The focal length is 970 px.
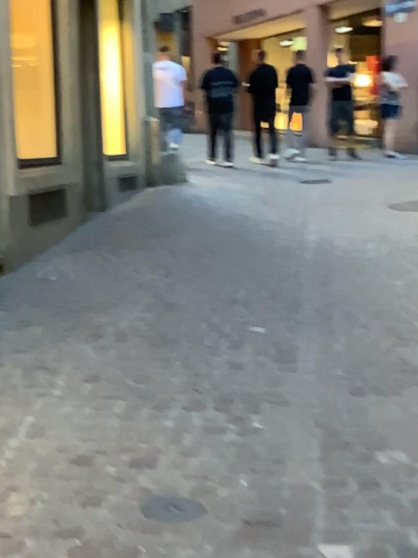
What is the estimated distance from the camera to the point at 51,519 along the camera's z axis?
2783 mm

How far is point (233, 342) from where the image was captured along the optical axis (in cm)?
471

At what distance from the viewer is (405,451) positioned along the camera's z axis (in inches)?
129

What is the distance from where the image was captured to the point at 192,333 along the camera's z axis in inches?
192

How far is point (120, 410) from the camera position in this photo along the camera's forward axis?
376 centimetres

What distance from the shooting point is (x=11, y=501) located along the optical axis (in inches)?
114

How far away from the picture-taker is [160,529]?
8.98 ft
